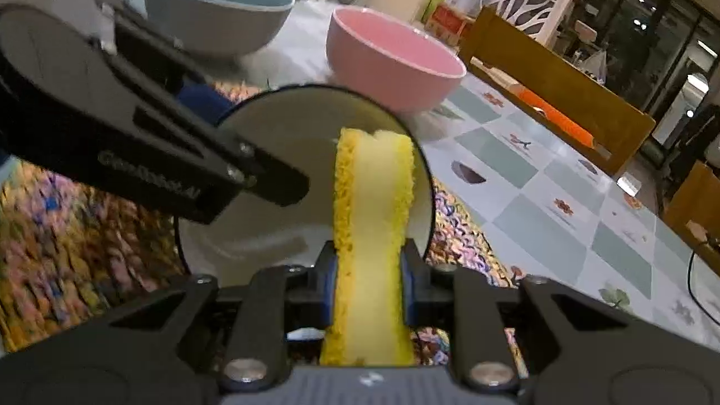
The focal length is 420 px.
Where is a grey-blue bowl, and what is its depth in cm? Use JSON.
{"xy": [222, 9], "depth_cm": 32.0}
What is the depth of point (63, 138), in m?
0.078
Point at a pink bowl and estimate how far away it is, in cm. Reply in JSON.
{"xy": [380, 57], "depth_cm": 38.0}
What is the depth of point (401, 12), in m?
2.714
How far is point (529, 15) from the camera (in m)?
2.512
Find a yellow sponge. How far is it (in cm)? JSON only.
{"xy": [368, 332], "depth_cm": 10.4}
